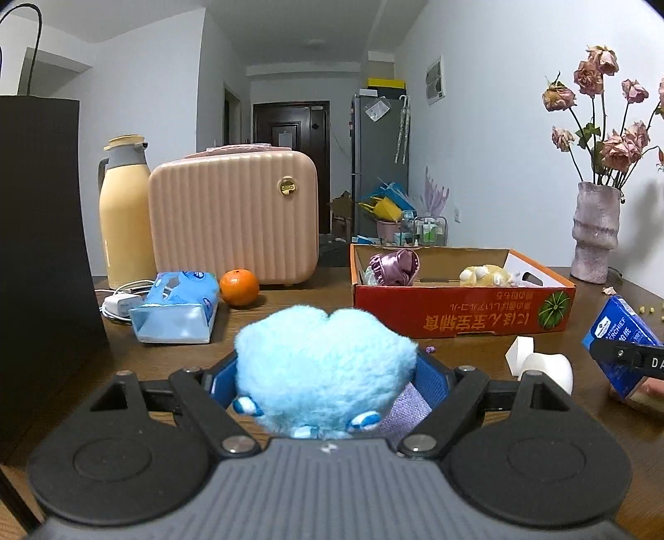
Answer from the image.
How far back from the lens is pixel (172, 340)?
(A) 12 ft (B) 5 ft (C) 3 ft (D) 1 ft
D
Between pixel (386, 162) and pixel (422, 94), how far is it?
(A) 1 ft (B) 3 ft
B
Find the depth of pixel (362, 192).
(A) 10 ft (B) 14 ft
A
